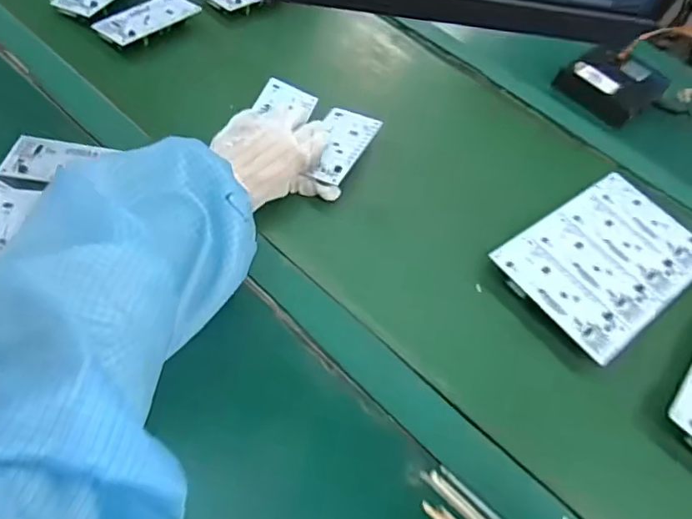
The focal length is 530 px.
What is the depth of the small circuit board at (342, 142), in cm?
52.3
